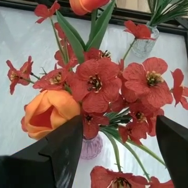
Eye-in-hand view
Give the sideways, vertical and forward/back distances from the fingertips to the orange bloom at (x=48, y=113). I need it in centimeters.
4.2 to the left, 1.3 up and 1.1 back

